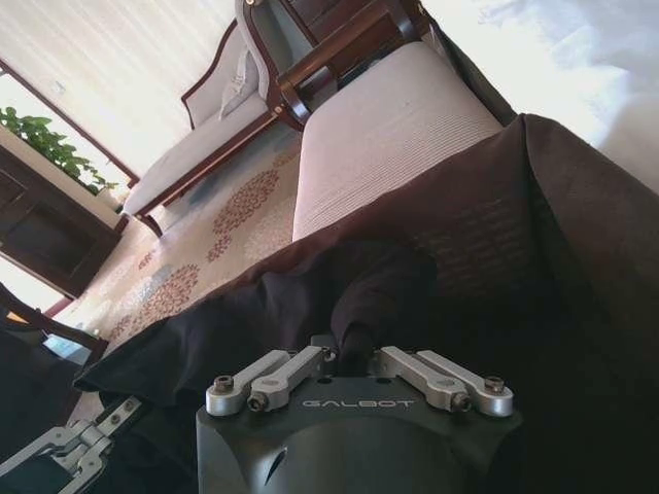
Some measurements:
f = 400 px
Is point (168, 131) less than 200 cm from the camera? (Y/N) N
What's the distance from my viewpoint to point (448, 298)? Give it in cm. approximately 36.5 cm
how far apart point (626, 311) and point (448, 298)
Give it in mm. approximately 168 mm
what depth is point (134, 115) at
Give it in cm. approximately 337.5 cm
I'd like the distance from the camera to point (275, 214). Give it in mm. approximately 2161 mm
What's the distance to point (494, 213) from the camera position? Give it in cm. approximately 30.3 cm
